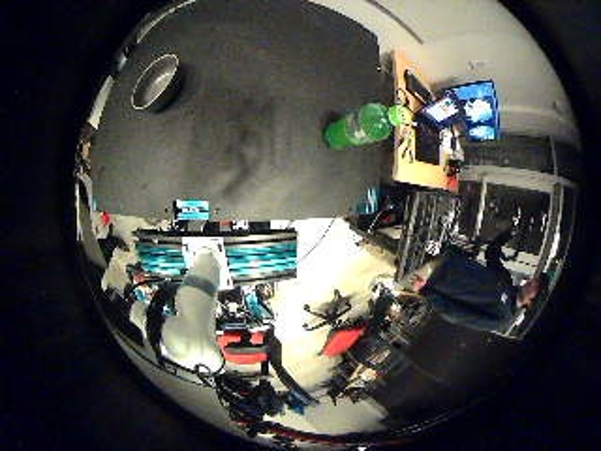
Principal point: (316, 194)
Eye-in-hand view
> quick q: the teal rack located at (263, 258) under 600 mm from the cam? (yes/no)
Yes
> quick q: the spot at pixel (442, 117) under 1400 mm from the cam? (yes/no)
Yes
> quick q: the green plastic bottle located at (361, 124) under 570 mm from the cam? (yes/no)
Yes
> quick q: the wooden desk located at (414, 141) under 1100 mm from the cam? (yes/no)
Yes
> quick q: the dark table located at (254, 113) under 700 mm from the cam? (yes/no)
Yes
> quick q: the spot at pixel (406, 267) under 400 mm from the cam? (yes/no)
No
